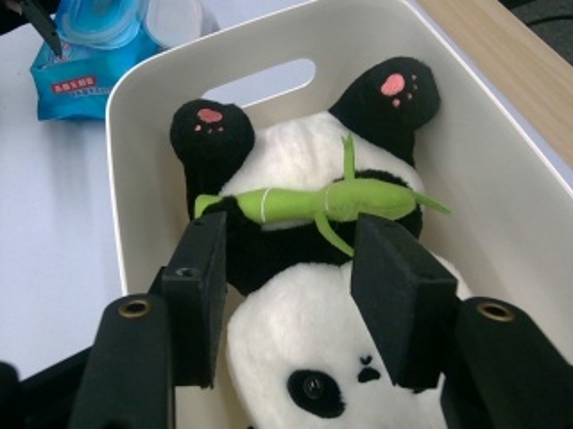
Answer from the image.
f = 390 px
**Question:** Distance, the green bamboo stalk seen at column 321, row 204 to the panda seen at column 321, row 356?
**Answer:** Approximately 7.0 centimetres.

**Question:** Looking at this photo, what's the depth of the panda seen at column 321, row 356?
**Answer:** Approximately 17.8 centimetres.

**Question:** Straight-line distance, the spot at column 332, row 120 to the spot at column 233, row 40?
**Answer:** Approximately 7.8 centimetres.

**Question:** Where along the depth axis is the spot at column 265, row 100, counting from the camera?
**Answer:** Approximately 28.1 centimetres.

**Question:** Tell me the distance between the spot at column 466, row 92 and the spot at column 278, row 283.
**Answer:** Approximately 13.4 centimetres.

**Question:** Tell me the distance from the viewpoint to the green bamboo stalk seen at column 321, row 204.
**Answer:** Approximately 18.8 centimetres.

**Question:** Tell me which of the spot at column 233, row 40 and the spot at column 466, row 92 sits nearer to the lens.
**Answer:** The spot at column 466, row 92.

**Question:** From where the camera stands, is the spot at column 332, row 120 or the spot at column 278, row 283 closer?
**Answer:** The spot at column 278, row 283.

